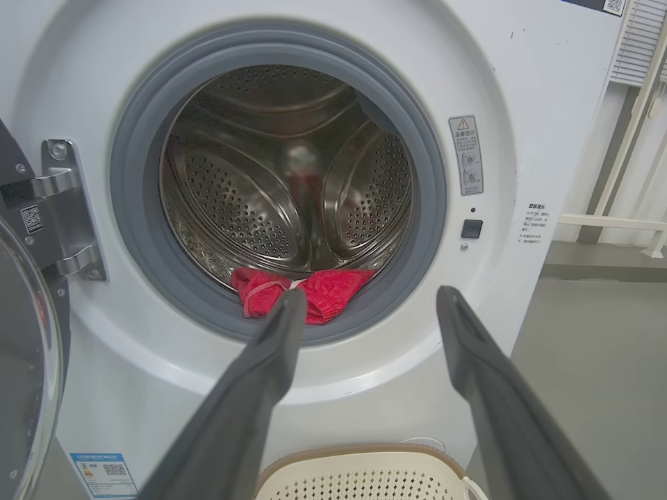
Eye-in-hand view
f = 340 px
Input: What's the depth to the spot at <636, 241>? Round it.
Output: Around 154 cm.
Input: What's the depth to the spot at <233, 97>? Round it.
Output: Around 65 cm.
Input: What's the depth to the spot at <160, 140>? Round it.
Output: Around 35 cm.
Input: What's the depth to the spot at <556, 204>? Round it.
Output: Around 35 cm.
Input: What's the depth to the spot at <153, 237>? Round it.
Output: Around 38 cm.
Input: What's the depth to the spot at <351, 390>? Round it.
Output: Around 45 cm.
